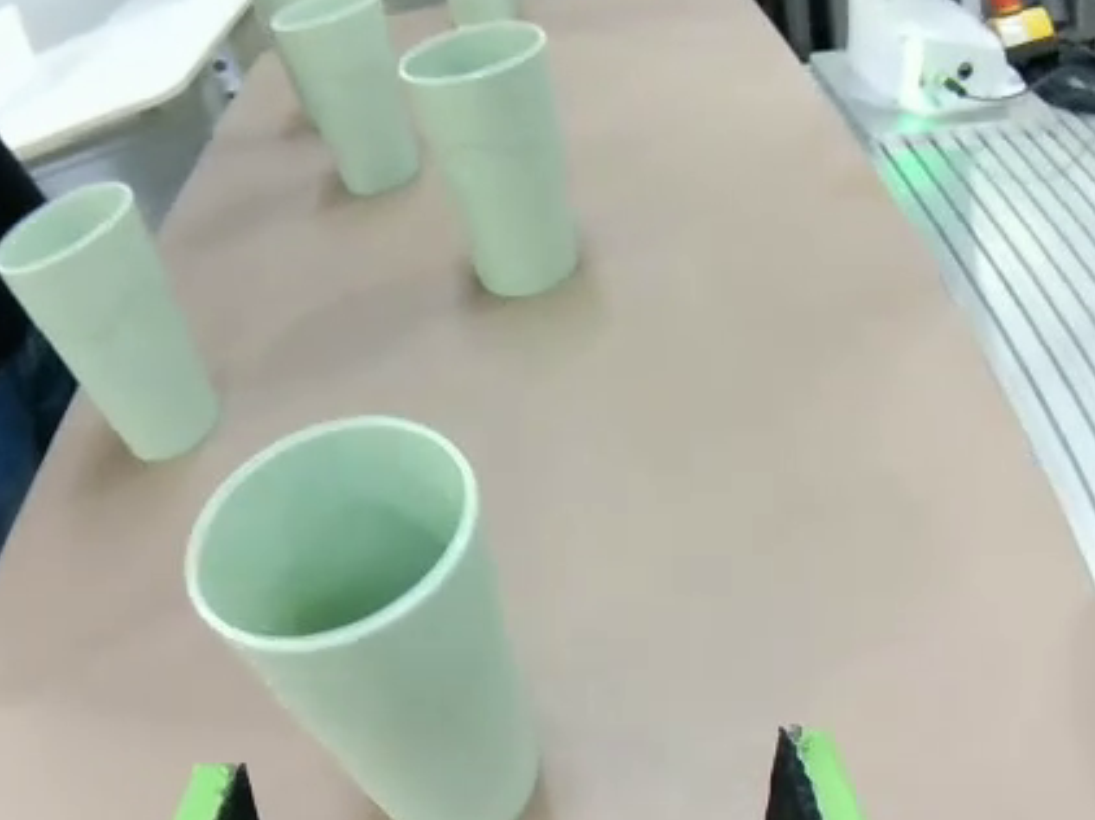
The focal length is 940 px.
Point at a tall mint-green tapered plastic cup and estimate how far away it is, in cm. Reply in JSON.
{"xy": [341, 564], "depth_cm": 32.8}
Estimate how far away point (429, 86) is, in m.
0.486
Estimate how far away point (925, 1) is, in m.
0.817
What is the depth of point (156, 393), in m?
0.542
